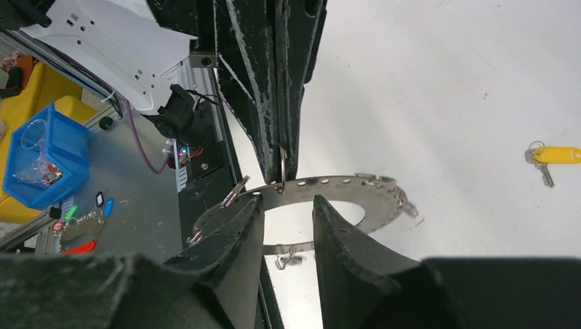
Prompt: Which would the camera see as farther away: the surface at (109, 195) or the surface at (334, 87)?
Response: the surface at (109, 195)

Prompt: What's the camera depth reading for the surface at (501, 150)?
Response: 39.2 centimetres

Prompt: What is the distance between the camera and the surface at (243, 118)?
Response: 17.2 centimetres

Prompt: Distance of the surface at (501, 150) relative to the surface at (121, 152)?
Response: 81.7 centimetres

